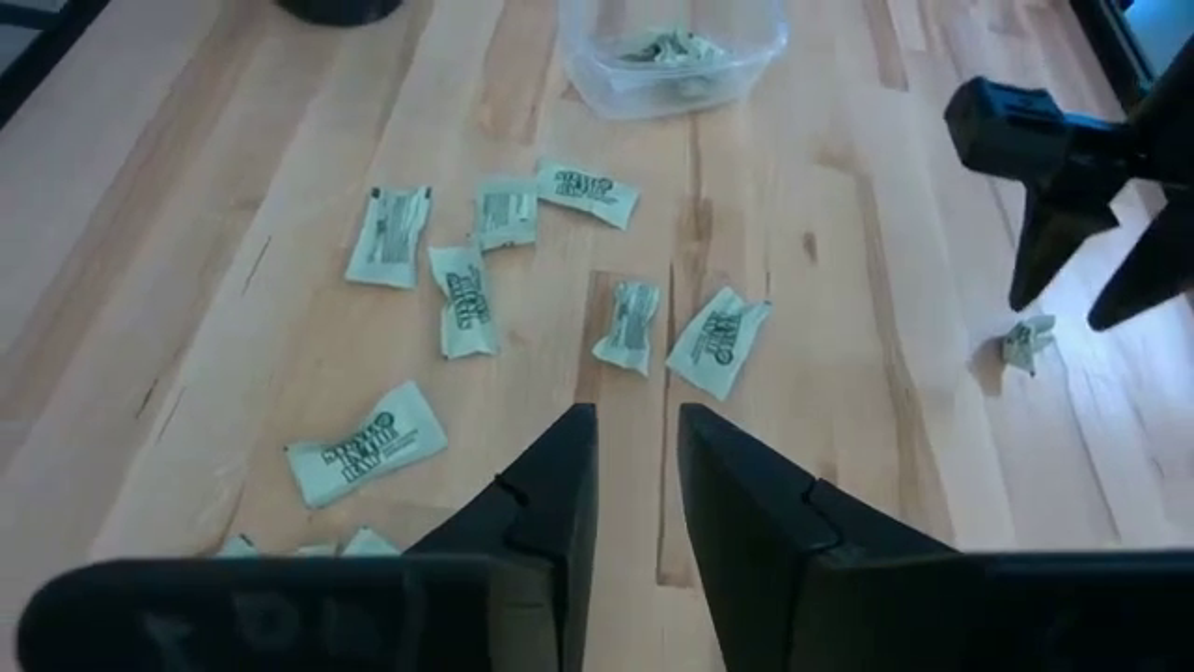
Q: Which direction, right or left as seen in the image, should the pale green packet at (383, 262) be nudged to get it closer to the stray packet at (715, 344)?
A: right
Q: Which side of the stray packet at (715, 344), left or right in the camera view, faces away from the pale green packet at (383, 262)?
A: right
